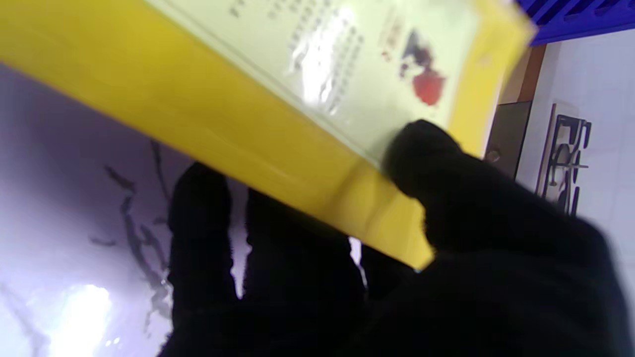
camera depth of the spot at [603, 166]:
44.9 cm.
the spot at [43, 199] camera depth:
8.1 cm.
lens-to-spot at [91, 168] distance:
9.0 cm.
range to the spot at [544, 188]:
48.5 cm.
